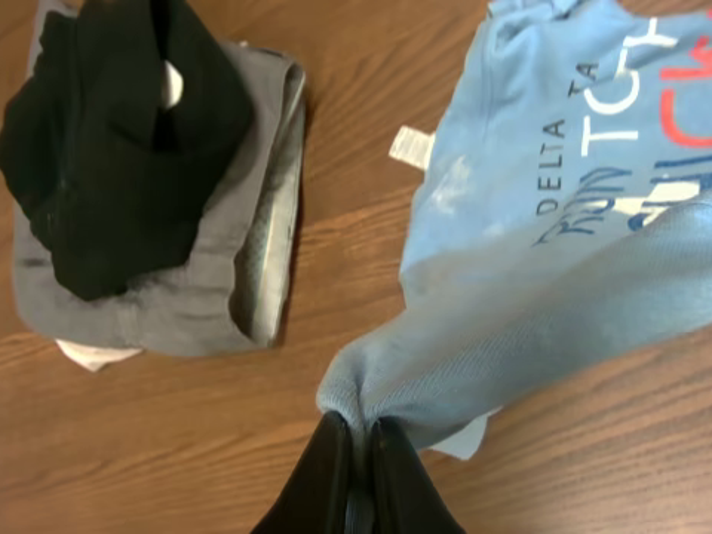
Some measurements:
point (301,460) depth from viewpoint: 7.2 cm
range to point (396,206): 38.8 cm
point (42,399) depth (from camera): 54.3 cm
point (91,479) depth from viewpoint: 50.6 cm
